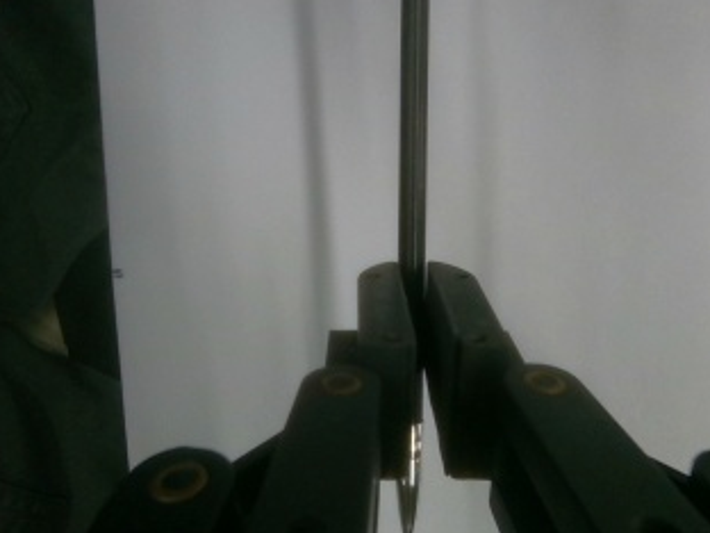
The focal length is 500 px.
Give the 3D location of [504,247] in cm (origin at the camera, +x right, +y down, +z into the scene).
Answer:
(5.2, -0.7, 17.3)

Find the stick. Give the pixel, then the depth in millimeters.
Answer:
[413, 133], 102 millimeters

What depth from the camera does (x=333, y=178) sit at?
16.7 centimetres

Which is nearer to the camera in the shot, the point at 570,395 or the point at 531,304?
the point at 570,395

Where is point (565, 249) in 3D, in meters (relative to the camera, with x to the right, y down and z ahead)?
(0.075, -0.006, 0.175)

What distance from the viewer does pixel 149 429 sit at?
157 millimetres

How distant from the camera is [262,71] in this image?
166 millimetres

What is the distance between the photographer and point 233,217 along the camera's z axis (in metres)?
0.164

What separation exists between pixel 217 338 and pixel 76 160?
9.8cm

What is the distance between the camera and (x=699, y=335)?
180 millimetres

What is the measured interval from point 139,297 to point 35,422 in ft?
0.267

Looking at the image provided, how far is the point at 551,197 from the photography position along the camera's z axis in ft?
0.574

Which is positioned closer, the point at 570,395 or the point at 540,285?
the point at 570,395

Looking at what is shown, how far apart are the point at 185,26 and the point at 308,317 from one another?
104mm

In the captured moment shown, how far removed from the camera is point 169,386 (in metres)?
0.159

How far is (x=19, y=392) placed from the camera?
0.189m

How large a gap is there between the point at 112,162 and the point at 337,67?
0.080 meters
